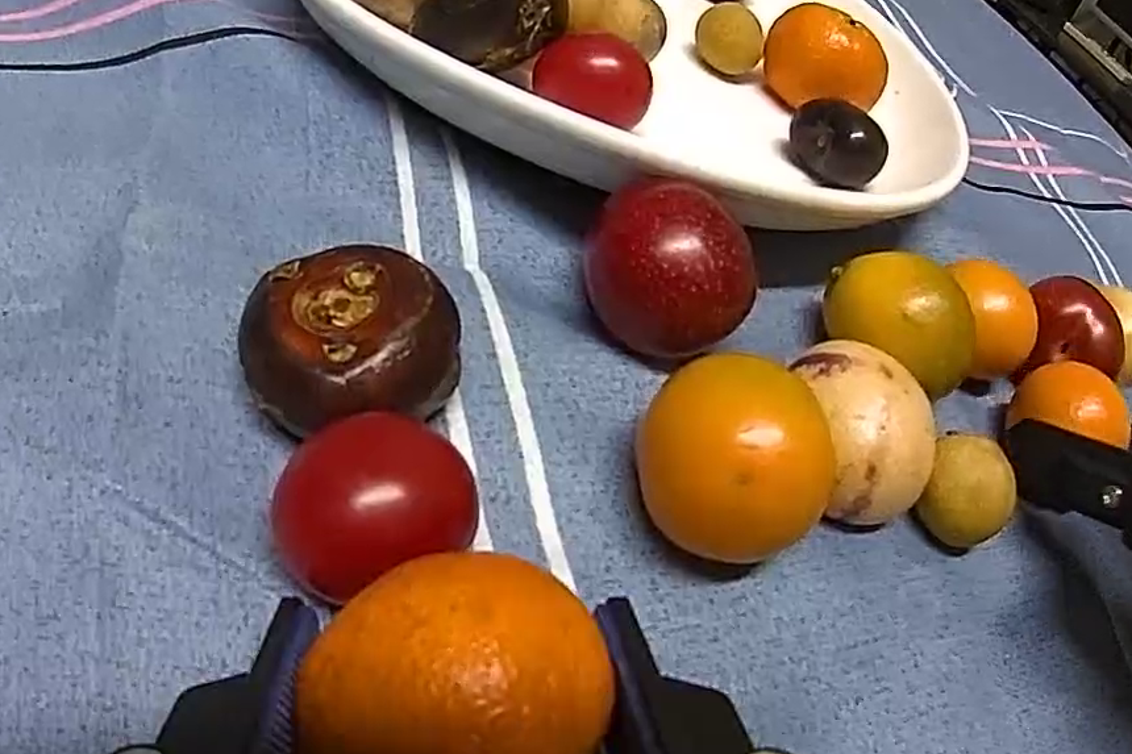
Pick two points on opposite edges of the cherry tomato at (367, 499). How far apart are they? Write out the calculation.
Real size ≈ 3.2 cm
Edge pixels: (272, 542), (463, 457)
Size in pixels = sqrt((463 - 272)^2 + (542 - 457)^2) = 209 px
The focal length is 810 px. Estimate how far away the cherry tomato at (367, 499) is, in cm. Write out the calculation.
Depth = focal length * real size / size in pixels = 810 * 3.2 / 209 = 12.4 cm
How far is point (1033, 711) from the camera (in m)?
0.140
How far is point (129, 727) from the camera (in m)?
0.111
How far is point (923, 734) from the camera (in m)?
0.135
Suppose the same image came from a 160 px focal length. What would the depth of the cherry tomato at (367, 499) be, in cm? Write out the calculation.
Depth = focal length * real size / size in pixels = 160 * 3.2 / 209 = 2.4 cm
